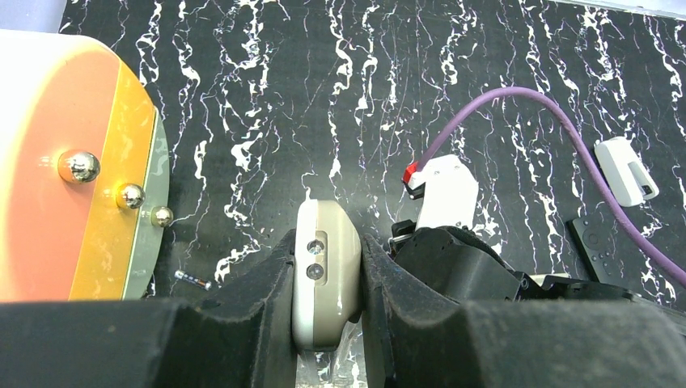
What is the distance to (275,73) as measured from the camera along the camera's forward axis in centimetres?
50.3

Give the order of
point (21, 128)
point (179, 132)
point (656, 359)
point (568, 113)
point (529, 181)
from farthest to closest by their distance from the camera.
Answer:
point (568, 113) → point (529, 181) → point (179, 132) → point (21, 128) → point (656, 359)

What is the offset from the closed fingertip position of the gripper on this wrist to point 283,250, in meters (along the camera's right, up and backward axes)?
(-0.016, -0.001, 0.030)

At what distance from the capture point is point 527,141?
1.768 feet

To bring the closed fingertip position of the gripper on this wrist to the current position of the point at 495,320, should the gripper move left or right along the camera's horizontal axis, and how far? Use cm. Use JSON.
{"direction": "right", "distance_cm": 1.8}

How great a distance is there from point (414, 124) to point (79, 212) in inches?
16.50

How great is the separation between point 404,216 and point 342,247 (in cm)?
37.7

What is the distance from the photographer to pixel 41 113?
20.5 centimetres

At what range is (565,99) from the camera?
57.4 cm

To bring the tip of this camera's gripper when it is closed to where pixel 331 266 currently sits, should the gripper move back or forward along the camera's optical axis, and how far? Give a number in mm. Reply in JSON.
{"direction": "back", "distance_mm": 44}

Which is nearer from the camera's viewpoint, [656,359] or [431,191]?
[656,359]

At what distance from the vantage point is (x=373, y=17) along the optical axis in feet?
1.831

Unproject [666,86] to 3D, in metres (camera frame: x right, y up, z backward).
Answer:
(0.589, 0.197, -0.617)

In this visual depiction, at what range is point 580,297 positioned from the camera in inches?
8.37

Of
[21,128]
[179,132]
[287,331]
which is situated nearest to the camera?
[287,331]

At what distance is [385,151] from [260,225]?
20.2 centimetres

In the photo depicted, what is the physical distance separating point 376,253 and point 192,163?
0.392 m

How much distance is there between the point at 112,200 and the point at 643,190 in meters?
0.691

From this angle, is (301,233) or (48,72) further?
(48,72)

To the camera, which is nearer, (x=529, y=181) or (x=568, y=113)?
(x=529, y=181)

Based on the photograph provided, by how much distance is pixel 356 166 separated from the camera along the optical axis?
48.4cm

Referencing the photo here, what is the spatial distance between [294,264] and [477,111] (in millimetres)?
512

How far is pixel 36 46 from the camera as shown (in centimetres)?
21.8

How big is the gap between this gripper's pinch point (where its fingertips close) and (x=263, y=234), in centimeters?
30.5

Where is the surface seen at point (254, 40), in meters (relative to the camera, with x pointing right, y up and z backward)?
(-0.121, 0.232, -0.513)

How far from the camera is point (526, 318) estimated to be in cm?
3.3

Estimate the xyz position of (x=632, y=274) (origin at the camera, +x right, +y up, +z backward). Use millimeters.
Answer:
(432, -113, -505)
